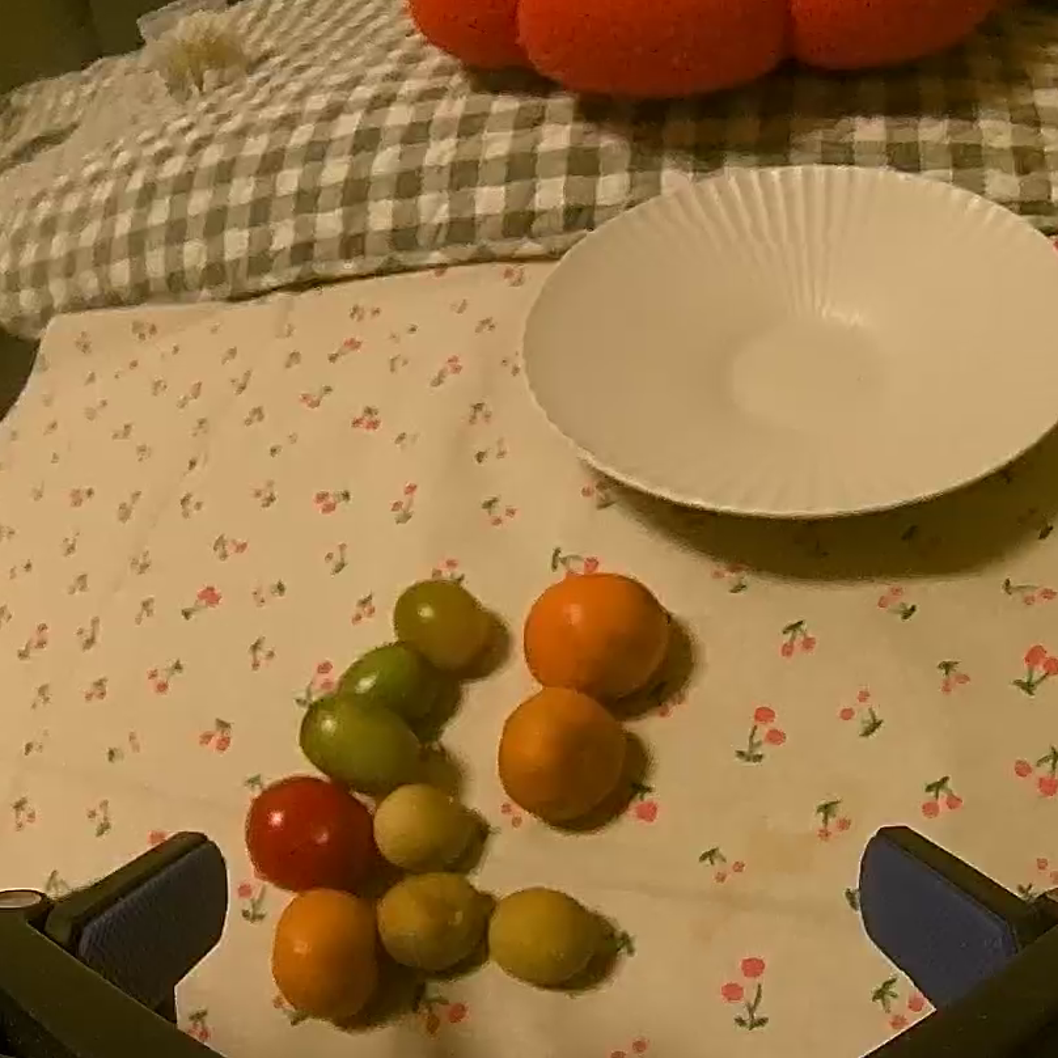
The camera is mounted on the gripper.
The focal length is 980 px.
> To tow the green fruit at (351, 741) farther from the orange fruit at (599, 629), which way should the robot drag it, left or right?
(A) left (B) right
(A)
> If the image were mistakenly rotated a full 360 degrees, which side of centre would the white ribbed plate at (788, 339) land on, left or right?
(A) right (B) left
(A)
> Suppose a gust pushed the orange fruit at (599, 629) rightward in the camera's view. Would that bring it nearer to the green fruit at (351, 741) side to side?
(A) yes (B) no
(B)
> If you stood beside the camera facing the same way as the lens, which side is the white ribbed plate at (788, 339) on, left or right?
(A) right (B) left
(A)
